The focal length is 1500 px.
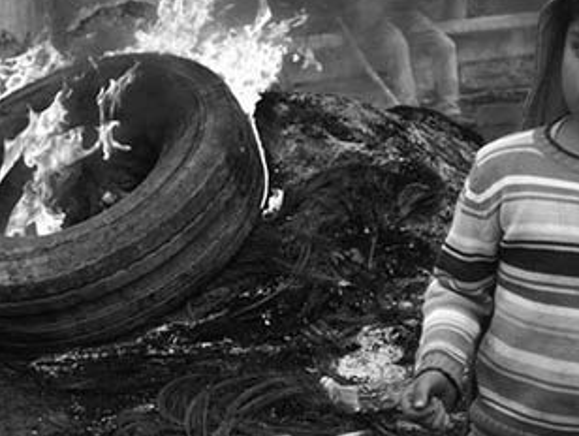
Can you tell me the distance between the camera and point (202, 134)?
22.2 ft

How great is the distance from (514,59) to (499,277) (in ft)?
42.1

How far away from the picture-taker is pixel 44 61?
29.2 ft

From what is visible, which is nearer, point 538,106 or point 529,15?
point 538,106

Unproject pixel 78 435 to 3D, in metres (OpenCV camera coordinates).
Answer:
(-0.73, 0.75, 5.15)

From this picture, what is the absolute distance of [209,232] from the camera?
21.2 ft

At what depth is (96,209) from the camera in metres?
7.43

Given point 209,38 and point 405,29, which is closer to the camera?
point 209,38

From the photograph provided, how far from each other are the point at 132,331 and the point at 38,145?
1.56m

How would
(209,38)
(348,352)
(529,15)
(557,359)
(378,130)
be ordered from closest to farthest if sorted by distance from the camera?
(557,359) → (348,352) → (378,130) → (209,38) → (529,15)

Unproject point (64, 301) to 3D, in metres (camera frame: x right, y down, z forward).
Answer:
(-0.91, 0.34, 6.01)

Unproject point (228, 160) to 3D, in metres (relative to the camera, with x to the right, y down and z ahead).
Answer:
(-0.27, -0.25, 6.62)

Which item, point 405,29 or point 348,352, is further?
point 405,29

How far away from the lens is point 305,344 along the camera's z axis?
6167 millimetres

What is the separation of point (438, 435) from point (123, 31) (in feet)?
15.9

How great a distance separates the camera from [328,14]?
11.8 m

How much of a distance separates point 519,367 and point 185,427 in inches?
101

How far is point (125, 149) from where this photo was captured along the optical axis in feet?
24.4

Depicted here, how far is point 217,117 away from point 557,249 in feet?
14.2

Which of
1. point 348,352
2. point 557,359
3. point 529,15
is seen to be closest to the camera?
point 557,359

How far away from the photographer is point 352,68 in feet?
41.2

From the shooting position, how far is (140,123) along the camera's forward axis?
7.42 meters

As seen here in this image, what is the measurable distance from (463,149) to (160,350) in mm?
2623
